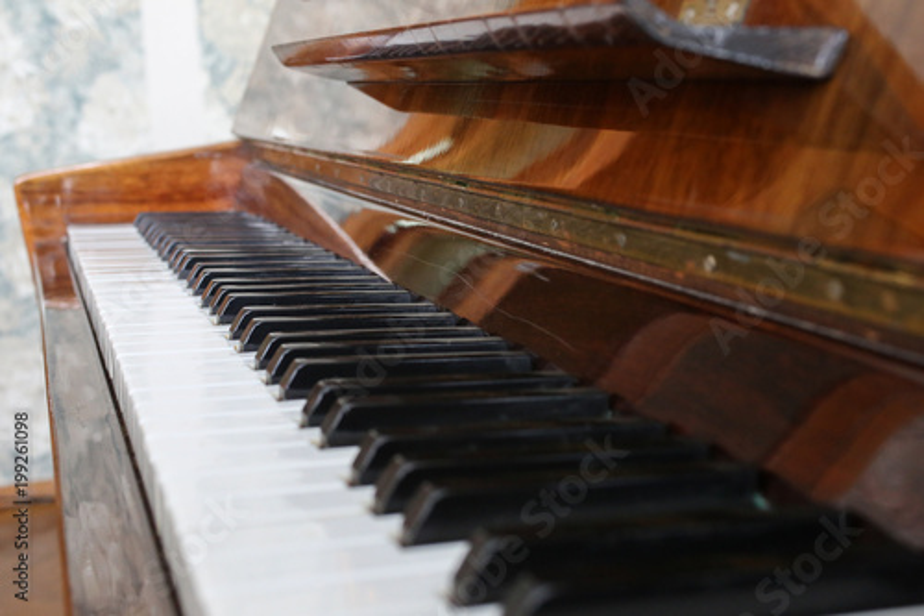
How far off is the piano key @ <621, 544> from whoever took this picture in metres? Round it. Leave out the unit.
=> 0.35
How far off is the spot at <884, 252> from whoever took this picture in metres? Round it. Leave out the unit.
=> 0.37
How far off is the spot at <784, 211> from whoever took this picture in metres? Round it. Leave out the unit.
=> 0.39
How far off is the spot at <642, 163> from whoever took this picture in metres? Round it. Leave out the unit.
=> 0.44
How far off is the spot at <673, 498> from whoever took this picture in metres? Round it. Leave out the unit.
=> 0.37
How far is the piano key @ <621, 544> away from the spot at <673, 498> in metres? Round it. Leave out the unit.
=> 0.03
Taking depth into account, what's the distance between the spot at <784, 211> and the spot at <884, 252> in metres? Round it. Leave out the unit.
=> 0.03
